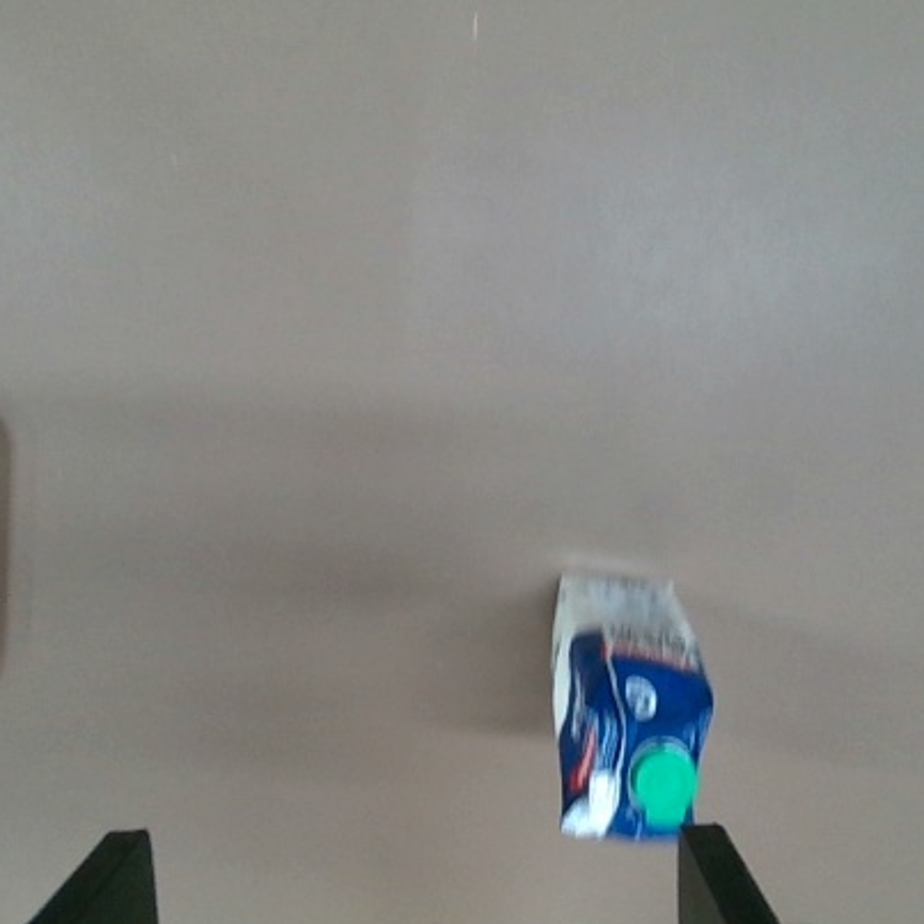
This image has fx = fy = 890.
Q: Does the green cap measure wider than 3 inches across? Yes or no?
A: no
